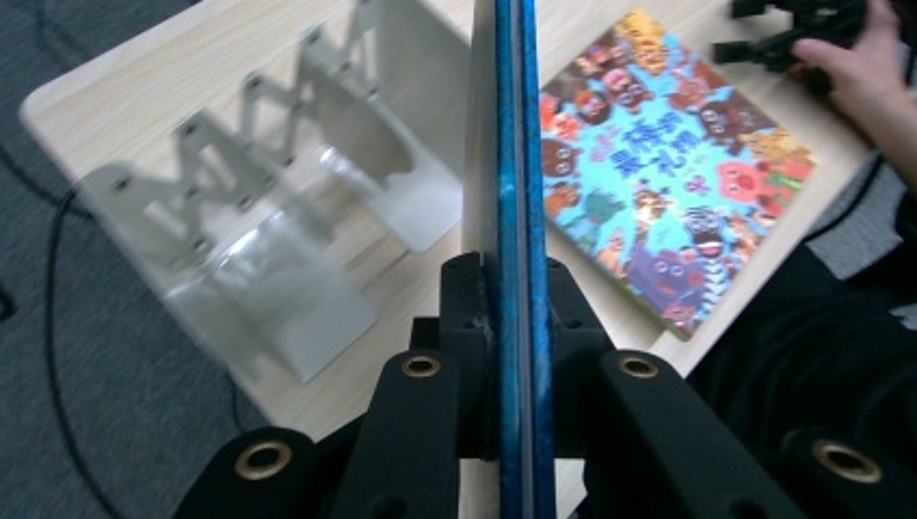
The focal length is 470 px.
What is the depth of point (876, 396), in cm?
41.8
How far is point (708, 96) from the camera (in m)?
0.494
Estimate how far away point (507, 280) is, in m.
0.078
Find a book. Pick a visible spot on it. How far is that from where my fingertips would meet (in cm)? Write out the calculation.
Where the fingertips would meet: at (498, 290), depth ≈ 11.4 cm
Book: at (675, 169), depth ≈ 46.1 cm
Forward = object depth − fingertip depth = 46.1 − 11.4 = 34.7 cm
Right of the fingertips ≈ 20.4 cm
Down from the fingertips ≈ -9.6 cm
Straight-line distance = √(forward² + right² + down²) = √(34.7² + 20.4² + (-9.6)²) = 41.4 cm
